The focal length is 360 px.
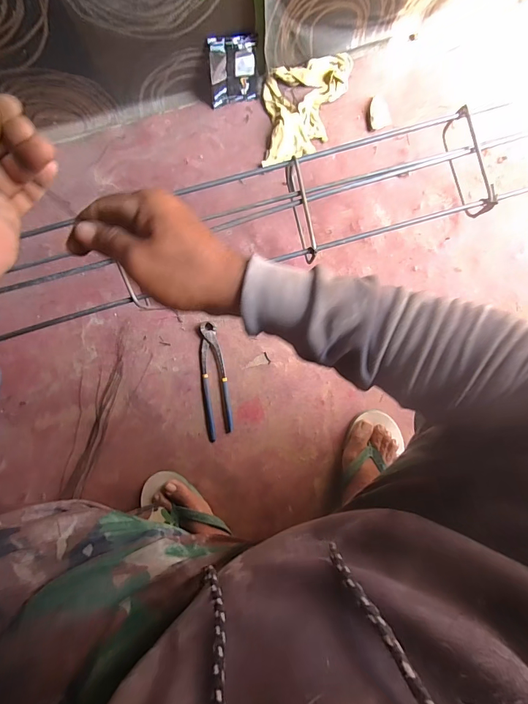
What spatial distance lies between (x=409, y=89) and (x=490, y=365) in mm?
728

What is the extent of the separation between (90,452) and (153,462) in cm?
12.5

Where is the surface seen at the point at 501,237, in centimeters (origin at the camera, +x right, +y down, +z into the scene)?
(47.4, -22.8, 72.2)

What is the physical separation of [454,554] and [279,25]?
2.604 ft

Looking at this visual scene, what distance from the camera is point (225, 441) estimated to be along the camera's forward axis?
27.83 inches

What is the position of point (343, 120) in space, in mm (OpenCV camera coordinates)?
(159, -461, 720)

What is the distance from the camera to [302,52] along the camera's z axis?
2.230ft

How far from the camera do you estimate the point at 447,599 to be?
20.2 cm

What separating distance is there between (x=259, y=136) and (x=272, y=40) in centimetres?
14.7

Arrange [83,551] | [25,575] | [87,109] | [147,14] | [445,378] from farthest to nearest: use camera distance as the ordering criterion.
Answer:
[87,109] → [147,14] → [83,551] → [25,575] → [445,378]

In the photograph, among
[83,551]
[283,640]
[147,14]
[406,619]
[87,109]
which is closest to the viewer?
[406,619]

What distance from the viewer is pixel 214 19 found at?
0.579 meters

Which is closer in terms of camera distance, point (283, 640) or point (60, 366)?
point (283, 640)

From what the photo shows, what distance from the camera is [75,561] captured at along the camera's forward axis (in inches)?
12.97

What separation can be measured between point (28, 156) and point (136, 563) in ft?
1.200

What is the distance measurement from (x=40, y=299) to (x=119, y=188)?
270 mm

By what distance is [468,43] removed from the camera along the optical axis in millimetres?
733

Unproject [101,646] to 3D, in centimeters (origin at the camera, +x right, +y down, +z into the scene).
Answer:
(-13.9, 25.3, 31.0)

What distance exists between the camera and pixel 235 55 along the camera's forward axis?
63.8 cm

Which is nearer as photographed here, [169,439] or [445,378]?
[445,378]

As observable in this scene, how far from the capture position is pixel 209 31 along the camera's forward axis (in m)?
0.597

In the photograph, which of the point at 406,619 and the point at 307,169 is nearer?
the point at 406,619

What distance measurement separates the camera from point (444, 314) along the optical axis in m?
0.267
